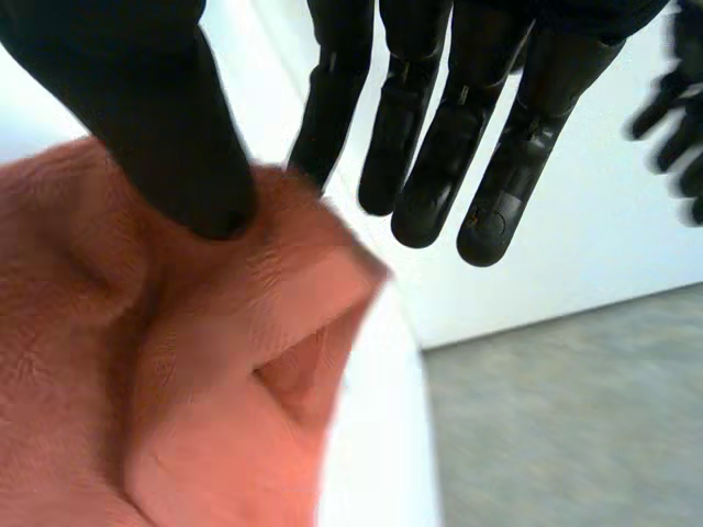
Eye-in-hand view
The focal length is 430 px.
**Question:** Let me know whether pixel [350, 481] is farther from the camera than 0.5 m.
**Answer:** nope

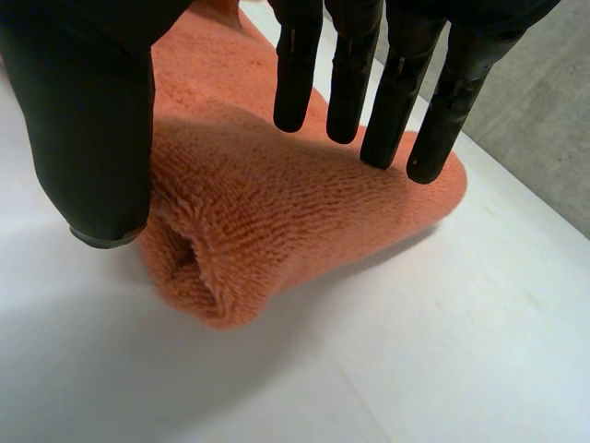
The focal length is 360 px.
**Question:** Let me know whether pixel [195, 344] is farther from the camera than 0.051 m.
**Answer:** yep

